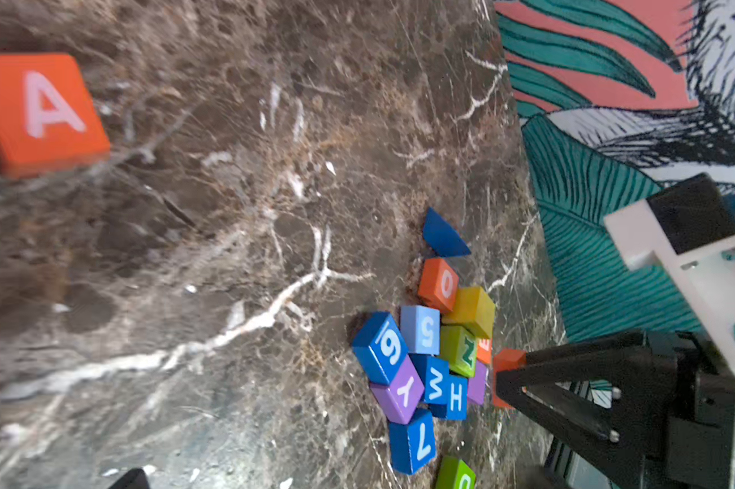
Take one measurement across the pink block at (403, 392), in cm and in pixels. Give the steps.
Physical span ~ 3.3 cm
Endpoints: (380, 406), (423, 382)
Span in pixels = sqrt((423 - 380)**2 + (406 - 382)**2) = 49 px
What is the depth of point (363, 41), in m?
0.257
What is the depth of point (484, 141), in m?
0.390
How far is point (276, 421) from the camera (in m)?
0.186
